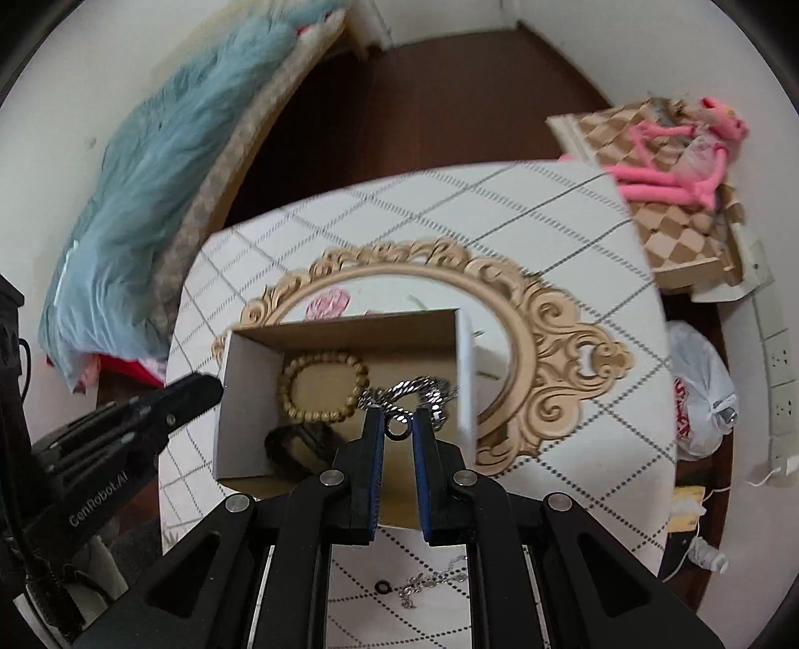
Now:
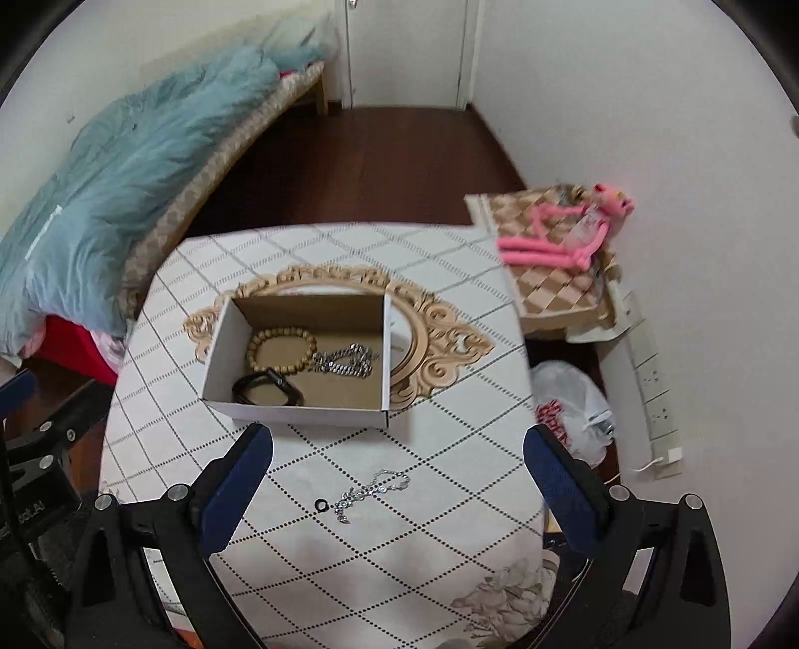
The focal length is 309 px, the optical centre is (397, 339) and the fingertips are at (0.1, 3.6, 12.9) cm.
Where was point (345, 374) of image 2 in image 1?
[409, 422]
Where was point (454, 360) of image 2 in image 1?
[576, 391]
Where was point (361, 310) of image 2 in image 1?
[423, 325]
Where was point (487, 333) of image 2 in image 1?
[623, 340]
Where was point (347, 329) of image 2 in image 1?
[409, 349]
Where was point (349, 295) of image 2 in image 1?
[394, 314]
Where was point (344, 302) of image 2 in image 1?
[391, 323]
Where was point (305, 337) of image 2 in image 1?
[351, 365]
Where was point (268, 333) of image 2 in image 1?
[302, 362]
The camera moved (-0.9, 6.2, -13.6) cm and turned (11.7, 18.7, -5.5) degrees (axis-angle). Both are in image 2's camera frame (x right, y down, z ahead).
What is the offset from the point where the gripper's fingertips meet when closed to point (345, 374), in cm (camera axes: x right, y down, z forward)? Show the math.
Match in image 1: (409, 422)
Lens distortion: small
Corrected for the turn = (409, 422) rotated by (-11.7, -18.7, 5.5) degrees = (289, 497)
Parallax in y = 497 − 374 = 123 px
Pixels from centre = 497 − 339 = 158 px
Depth = (focal length × move down − pixels from centre × move ahead) ÷ parallax = (309 × 6.2 − 158 × (-13.6)) ÷ 123 = (1915.8 − (-2148.8)) ÷ 123 = 4064.6 ÷ 123 = 33.0 cm
Right of the camera = (x − centre x) × depth ÷ focal length = (345 − 397) × 33.0 ÷ 309 = -5.6 cm
Down from the camera = (y − centre y) × depth ÷ focal length = (374 − 339) × 33.0 ÷ 309 = 3.7 cm
From the fingertips = (right, down, depth) − fingertips = (-5.6, 3.7, 33.0) − (0.1, 3.6, 12.9) = (-5.7, 0.1, 20.1) cm
Would the fingertips close on that exact spot? no
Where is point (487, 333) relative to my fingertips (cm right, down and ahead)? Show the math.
Match in image 1: (623, 340)
Lens distortion: significant, but it mostly cancels in the depth
Corrected for the turn = (623, 340) rotated by (-11.7, -18.7, 5.5) degrees = (494, 414)
Parallax in y = 414 − 333 = 81 px
Pixels from centre = 414 − 339 = 75 px
Depth = (focal length × move down − pixels from centre × move ahead) ÷ parallax = (309 × 6.2 − 75 × (-13.6)) ÷ 81 = (1915.8 − (-1020)) ÷ 81 = 2935.8 ÷ 81 = 36.2 cm
Right of the camera ≈ 10.9 cm
Down from the camera ≈ -0.6 cm
From the fingertips = (right, down, depth) − fingertips = (10.9, -0.6, 36.2) − (0.1, 3.6, 12.9) = (10.8, -4.2, 23.3) cm
Would the fingertips close on that exact spot? no
